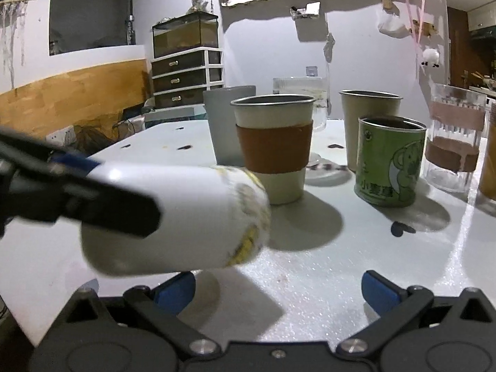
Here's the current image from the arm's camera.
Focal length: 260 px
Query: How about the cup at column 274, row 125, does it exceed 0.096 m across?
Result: no
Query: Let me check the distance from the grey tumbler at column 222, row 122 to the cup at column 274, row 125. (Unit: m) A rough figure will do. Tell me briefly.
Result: That's roughly 0.14 m.
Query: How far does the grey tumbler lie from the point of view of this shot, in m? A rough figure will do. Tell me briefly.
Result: Its depth is about 0.33 m.
